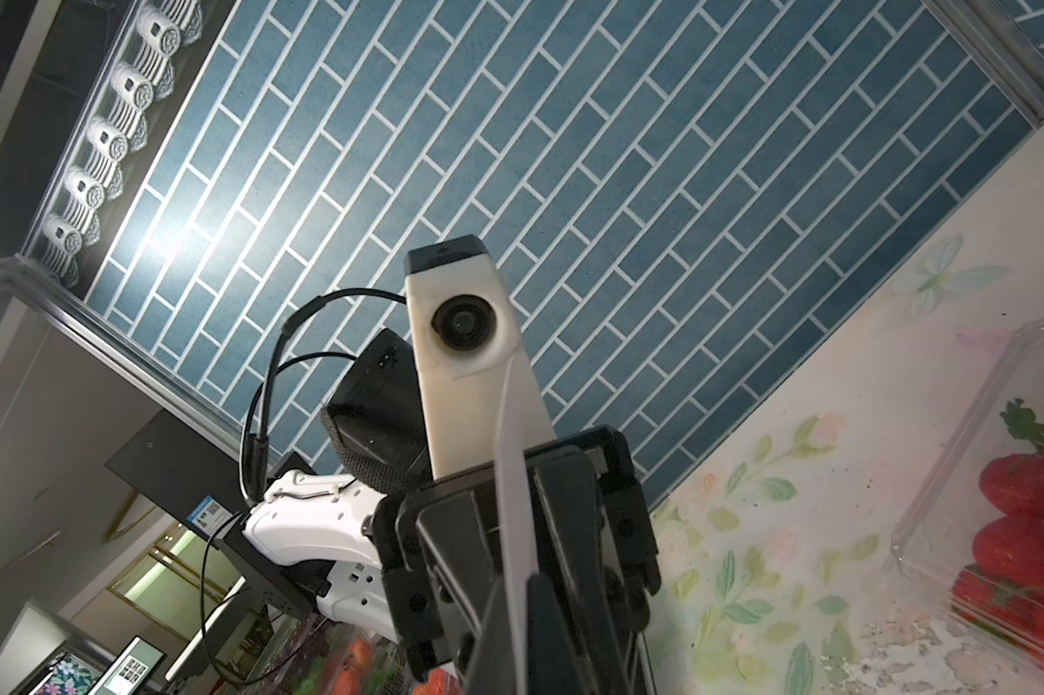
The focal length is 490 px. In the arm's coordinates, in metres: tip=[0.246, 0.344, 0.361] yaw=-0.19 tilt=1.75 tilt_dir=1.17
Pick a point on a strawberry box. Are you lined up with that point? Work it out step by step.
Strawberry box: at (974, 437)
Going straight down, the gripper lands: below the picture
Offset right in the picture ≈ 0.152 m
Offset up in the picture ≈ 0.231 m
Picture right, in the arm's axes = (cos(yaw), sin(yaw)) = (cos(-0.19), sin(-0.19)) = (0.982, -0.189)
Picture up, in the arm's axes = (-sin(yaw), cos(yaw)) = (0.189, 0.982)
Move = offset right · picture right + offset up · picture up = 0.152 · (0.982, -0.189) + 0.231 · (0.189, 0.982) = (0.193, 0.198) m
Target = tip + move = (0.246, 0.344) + (0.193, 0.198) = (0.439, 0.542) m
Length of the move = √(0.193² + 0.198²) = 0.277 m
Lined up (within 0.02 m)? 0.277 ≥ 0.02, so no
